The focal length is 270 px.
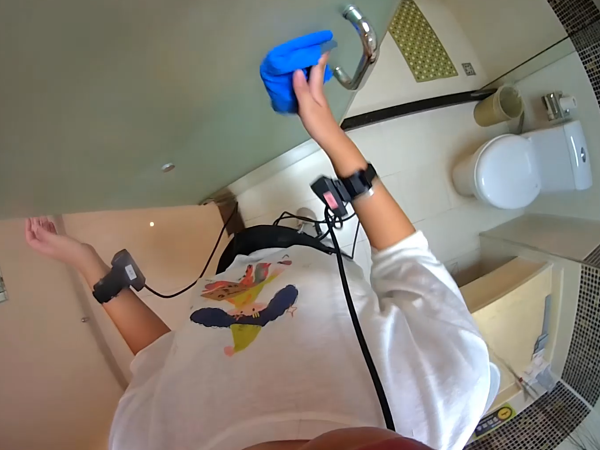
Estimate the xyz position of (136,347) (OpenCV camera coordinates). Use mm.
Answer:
(-253, 196, 339)

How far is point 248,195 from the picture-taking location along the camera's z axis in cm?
135.8

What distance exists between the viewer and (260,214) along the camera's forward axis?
130.7 centimetres

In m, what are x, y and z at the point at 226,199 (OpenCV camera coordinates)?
(-0.373, -0.130, 1.340)

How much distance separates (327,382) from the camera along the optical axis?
185mm

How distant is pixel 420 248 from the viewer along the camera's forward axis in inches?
14.83

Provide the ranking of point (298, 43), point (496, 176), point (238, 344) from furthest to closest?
point (496, 176) > point (298, 43) > point (238, 344)

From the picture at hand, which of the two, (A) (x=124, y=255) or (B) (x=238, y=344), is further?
(A) (x=124, y=255)

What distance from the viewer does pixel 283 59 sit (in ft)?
0.999

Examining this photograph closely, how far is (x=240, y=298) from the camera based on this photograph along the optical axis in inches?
12.11

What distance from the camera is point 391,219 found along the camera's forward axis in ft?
1.285

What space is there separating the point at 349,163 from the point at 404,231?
0.437 feet

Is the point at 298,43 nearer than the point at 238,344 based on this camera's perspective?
No

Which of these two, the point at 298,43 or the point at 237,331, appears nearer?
the point at 237,331

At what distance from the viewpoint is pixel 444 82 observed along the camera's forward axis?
1.283 meters

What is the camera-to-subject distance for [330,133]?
362mm

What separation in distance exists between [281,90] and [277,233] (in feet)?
0.937

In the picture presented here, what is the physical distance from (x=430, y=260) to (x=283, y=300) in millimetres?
219

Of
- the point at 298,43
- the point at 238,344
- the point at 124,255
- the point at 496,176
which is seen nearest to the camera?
the point at 238,344

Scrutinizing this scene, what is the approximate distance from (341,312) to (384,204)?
190 millimetres

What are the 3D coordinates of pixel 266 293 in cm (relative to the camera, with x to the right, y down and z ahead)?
(-3.8, 7.9, 30.1)

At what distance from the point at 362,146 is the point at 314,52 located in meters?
0.944

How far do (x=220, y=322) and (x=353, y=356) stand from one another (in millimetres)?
137
